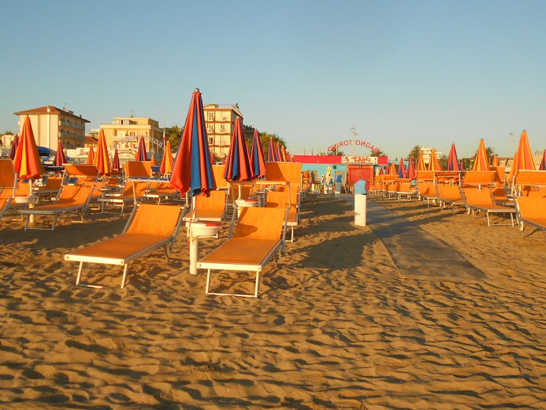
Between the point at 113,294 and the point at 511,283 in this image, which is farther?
the point at 511,283

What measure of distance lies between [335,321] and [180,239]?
4.42m

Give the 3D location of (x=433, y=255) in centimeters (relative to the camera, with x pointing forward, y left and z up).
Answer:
(639, -245, -76)

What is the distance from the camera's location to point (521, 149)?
11.6 metres

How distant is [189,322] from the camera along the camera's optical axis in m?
3.56

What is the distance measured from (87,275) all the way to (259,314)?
7.53 feet

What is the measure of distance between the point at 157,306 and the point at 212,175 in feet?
6.20

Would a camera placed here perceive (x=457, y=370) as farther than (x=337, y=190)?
No

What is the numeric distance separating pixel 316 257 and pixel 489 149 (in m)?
81.6

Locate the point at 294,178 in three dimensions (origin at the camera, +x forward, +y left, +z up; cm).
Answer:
(837, -43, 54)

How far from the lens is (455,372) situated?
2798 mm

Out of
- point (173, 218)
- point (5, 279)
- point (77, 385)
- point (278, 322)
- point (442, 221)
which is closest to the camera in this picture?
point (77, 385)

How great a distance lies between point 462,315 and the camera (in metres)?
3.85

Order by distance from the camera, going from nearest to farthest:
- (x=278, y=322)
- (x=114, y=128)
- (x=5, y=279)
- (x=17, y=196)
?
(x=278, y=322) < (x=5, y=279) < (x=17, y=196) < (x=114, y=128)

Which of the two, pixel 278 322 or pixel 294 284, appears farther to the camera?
pixel 294 284

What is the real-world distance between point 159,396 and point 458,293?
3362 millimetres

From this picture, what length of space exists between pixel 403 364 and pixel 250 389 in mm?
1084

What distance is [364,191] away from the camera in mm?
10049

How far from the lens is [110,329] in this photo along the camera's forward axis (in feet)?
11.0

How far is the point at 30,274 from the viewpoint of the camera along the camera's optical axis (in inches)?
188

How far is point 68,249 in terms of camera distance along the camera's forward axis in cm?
615

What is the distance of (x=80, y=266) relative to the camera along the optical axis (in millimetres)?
4346

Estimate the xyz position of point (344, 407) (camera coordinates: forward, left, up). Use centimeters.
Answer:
(240, -40, -114)
